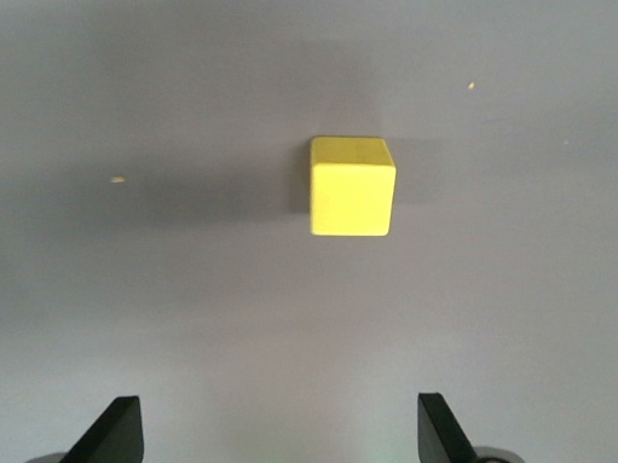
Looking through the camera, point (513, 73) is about 29.0 centimeters away.
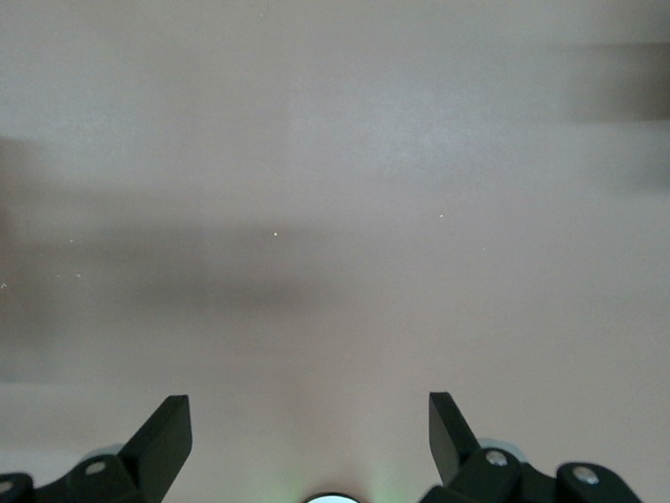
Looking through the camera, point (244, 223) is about 60.3 centimeters away.
